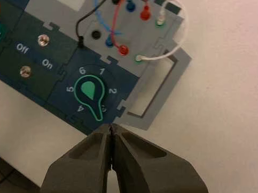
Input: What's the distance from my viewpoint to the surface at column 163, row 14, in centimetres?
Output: approximately 32.0 centimeters
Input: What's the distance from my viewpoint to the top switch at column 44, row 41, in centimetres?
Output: approximately 32.7 centimeters
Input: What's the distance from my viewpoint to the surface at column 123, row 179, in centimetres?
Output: approximately 11.3 centimeters
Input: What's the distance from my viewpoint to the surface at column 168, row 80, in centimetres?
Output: approximately 32.8 centimeters
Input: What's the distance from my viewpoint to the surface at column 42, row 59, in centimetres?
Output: approximately 32.9 centimeters
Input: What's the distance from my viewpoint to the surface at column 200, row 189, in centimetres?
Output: approximately 7.4 centimeters
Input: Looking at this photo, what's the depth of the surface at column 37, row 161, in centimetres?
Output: approximately 41.9 centimeters
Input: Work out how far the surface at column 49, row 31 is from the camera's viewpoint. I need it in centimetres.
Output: approximately 32.7 centimeters
